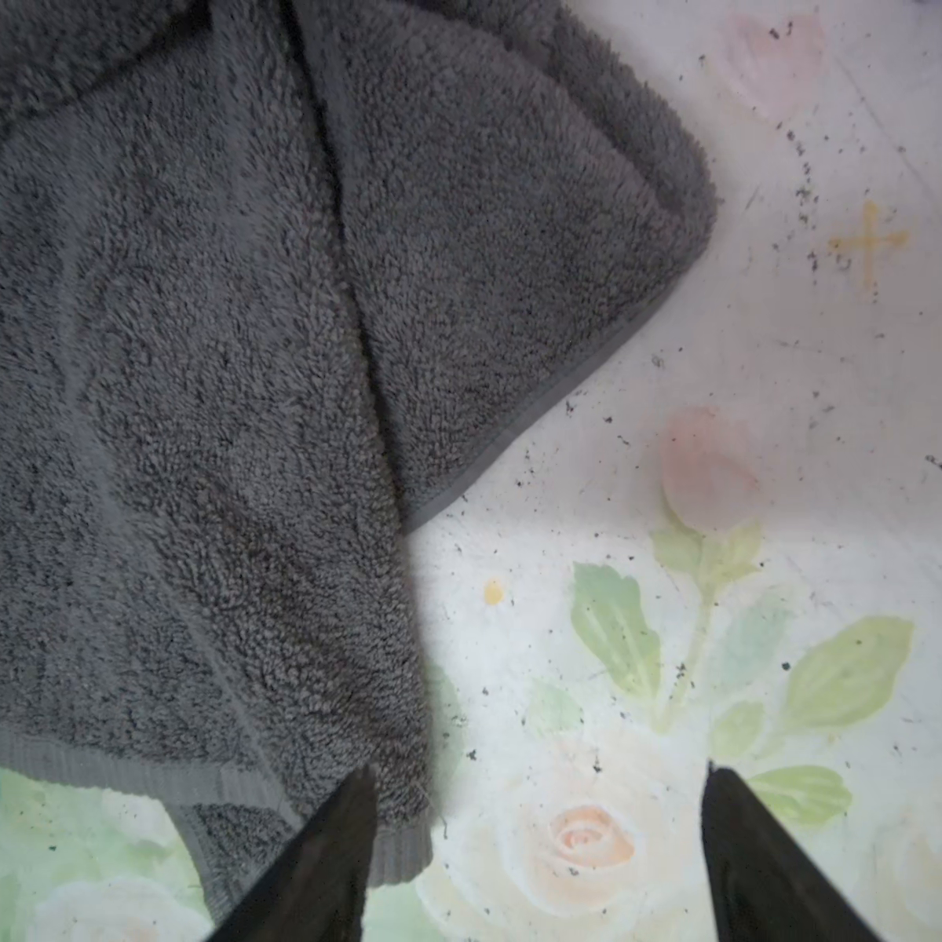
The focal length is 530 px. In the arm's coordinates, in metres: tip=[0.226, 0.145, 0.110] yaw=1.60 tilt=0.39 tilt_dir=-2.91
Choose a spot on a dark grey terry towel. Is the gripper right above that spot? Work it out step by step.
Dark grey terry towel: at (217, 260)
Spot straight below the gripper: (557, 617)
Error right in the picture: about -0.101 m
Error up in the picture: about 0.113 m
Picture right, in the arm's axes = (cos(yaw), sin(yaw)) = (cos(1.60), sin(1.60)) = (-0.029, 1.000)
Picture up, in the arm's axes = (-sin(yaw), cos(yaw)) = (-1.000, -0.029)
Move = error right * picture right + error up * picture up = -0.101 * (-0.029, 1.000) + 0.113 * (-1.000, -0.029) = (-0.110, -0.104) m
Target = tip + move = (0.226, 0.145) + (-0.110, -0.104) = (0.116, 0.041) m
Distance to move = sqrt((-0.110)^2 + (-0.104)^2) = 0.151 m
Lined up (within 0.02 m)? 0.151 >= 0.02, so no
